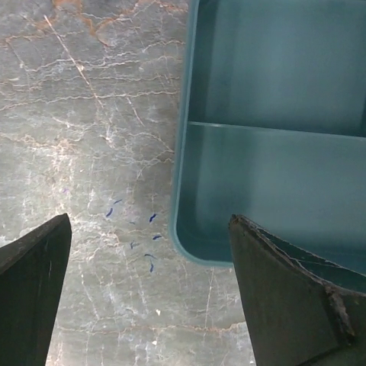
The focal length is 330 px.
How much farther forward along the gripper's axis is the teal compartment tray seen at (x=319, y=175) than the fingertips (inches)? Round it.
2 in
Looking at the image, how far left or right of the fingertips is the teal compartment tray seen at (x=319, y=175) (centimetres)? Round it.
10 cm to the right
